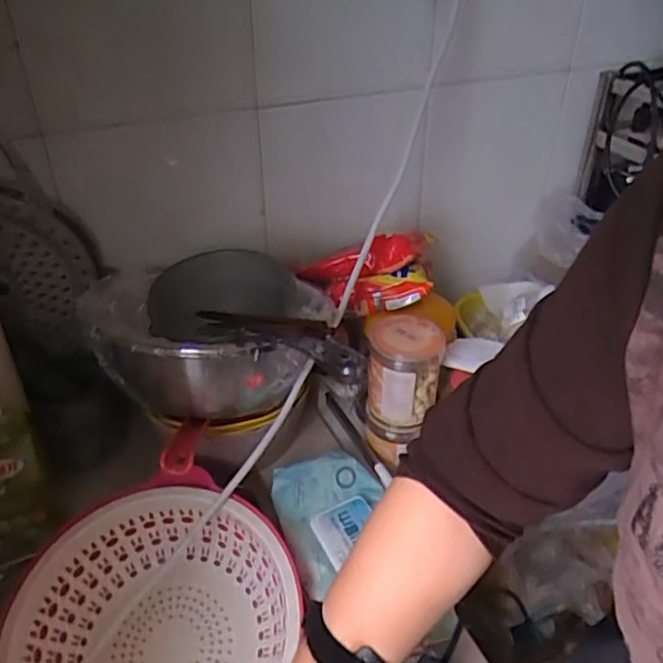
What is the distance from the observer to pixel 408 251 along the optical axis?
77.8 cm

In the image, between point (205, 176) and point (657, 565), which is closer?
point (657, 565)

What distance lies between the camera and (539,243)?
0.988 metres

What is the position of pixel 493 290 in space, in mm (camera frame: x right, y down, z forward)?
(268, -67, 1020)

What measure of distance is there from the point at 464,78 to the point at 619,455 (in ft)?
2.112

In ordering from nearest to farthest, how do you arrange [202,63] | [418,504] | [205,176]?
1. [418,504]
2. [202,63]
3. [205,176]

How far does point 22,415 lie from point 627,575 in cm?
62.0

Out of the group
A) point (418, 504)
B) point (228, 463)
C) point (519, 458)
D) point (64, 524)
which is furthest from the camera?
point (228, 463)

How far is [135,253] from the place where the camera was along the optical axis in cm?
115.3

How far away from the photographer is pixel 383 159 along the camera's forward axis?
965 mm

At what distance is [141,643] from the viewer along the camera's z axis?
664mm

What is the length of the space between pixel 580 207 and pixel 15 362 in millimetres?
795

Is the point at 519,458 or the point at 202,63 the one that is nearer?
the point at 519,458

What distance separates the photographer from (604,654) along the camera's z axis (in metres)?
0.359

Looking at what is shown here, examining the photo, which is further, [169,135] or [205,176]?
[205,176]

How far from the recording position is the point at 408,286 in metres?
0.755

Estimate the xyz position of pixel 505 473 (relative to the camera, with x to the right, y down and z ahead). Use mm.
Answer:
(100, 82, 355)

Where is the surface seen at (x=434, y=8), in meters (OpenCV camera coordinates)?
(0.130, -0.409, 0.781)

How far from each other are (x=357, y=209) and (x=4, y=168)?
582 millimetres

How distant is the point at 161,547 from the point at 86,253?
0.355m

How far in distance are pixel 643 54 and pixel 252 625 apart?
1018 mm

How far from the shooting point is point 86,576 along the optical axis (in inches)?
26.83

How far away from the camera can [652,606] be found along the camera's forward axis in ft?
0.803
